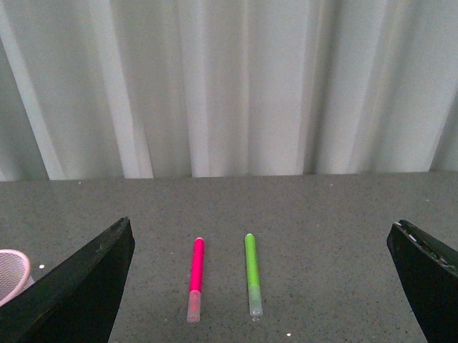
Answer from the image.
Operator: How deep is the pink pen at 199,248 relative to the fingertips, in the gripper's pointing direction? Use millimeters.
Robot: 262 mm more.
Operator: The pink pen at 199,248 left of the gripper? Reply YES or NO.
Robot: YES
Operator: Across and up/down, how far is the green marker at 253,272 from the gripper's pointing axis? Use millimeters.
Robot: You'd move 24 mm to the right and 279 mm down.
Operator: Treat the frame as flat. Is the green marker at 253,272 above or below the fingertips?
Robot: The green marker at 253,272 appears below the fingertips in the frame.
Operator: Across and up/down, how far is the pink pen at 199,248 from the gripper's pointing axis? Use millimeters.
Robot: The in-plane displacement from the gripper axis to the pink pen at 199,248 amounts to 55 mm to the left and 282 mm down.
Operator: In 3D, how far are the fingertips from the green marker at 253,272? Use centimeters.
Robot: The gap is 35.4 cm.
